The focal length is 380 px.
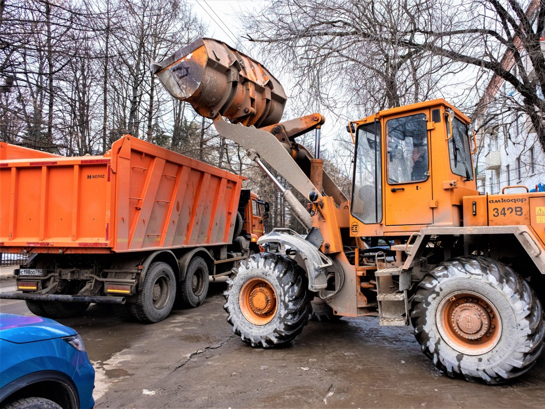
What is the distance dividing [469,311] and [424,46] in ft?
21.1

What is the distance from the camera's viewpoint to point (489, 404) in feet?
11.3

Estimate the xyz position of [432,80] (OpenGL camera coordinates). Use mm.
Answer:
(3475, 2691, -8258)

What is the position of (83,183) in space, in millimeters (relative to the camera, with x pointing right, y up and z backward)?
(-2956, 328, -5957)

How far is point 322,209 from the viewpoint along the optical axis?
5.31 m

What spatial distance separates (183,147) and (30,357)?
1847cm

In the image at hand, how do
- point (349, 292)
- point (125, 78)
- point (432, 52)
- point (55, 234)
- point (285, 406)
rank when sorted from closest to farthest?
point (285, 406), point (349, 292), point (55, 234), point (432, 52), point (125, 78)

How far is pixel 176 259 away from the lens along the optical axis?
7.45m

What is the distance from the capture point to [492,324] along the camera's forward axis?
3.93m

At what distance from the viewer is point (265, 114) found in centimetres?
645

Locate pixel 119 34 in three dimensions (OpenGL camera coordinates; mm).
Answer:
(-4799, 5334, -11961)

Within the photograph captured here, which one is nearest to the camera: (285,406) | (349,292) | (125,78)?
(285,406)

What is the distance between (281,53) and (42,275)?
6.94 metres

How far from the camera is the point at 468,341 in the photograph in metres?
4.00

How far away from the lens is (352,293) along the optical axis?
506 cm

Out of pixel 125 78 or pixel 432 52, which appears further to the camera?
pixel 125 78

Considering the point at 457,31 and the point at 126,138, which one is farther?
the point at 457,31

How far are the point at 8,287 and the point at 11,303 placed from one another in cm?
262

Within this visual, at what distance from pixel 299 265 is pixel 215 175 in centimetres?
388

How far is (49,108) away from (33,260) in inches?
322

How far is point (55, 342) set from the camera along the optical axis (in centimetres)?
246

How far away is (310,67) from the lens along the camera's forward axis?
899 cm

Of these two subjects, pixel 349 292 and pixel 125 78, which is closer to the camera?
pixel 349 292
